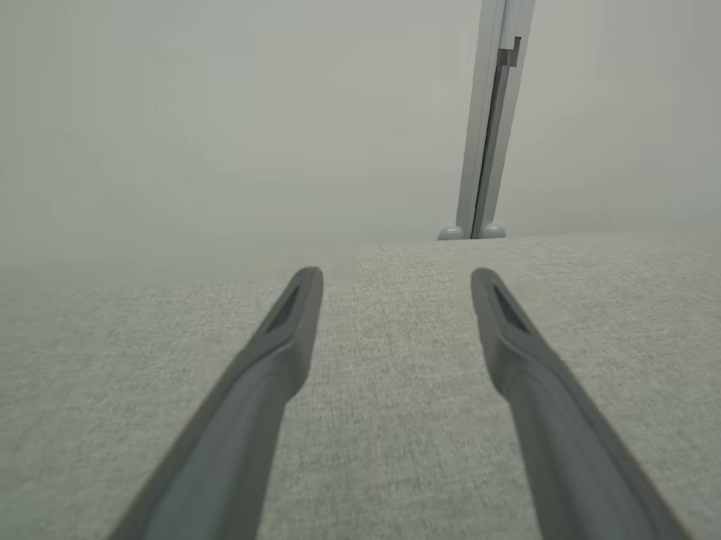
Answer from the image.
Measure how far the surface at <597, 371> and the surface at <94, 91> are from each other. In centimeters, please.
approx 57.9cm

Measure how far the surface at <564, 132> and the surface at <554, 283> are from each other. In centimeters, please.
approx 42.2cm

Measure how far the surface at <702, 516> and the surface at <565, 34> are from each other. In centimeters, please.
approx 55.6cm

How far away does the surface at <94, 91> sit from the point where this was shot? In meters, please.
Depth: 0.478m.

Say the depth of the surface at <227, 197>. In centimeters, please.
The camera is 55.5cm from the surface at <227, 197>.

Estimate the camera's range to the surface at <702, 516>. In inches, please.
It's roughly 4.2in from the lens.

